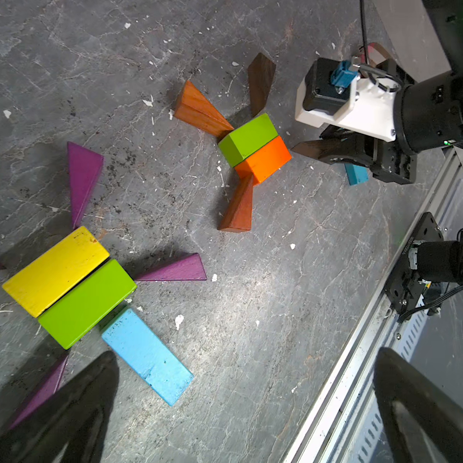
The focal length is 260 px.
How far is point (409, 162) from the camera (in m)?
0.260
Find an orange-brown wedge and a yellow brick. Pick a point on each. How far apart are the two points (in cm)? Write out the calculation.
Orange-brown wedge: at (201, 108), depth ≈ 25.6 cm
Yellow brick: at (56, 270), depth ≈ 18.3 cm
Difference across the image ≈ 16.5 cm
Depth difference = 25.6 − 18.3 = 7.3 cm
Total distance = √(difference across the image² + depth difference²) = √(16.5² + 7.3²) = 18.0 cm
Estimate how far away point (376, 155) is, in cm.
24.3
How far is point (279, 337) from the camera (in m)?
0.303
